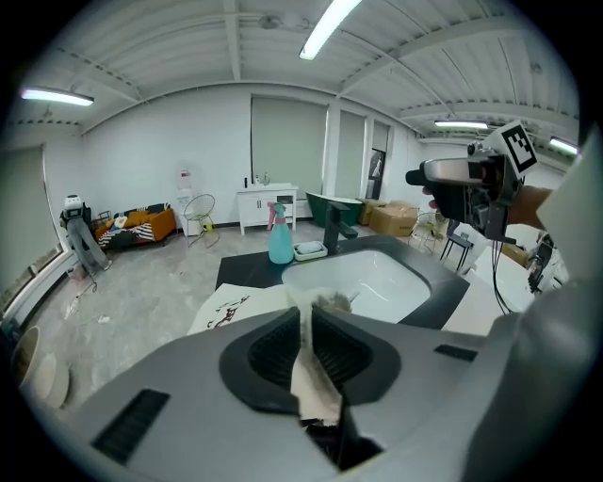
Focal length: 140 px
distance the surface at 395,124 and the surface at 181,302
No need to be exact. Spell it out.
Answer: Five thousand two hundred seventy-seven millimetres
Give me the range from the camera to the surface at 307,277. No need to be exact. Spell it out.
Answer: Four hundred thirty-five millimetres
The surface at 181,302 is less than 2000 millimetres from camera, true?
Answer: Yes
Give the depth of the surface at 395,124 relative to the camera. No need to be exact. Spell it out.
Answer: Two thousand six hundred forty-nine millimetres
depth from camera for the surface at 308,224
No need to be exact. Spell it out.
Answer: Two thousand eight hundred ninety-nine millimetres
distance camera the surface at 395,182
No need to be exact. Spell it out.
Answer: Three thousand three hundred forty-nine millimetres
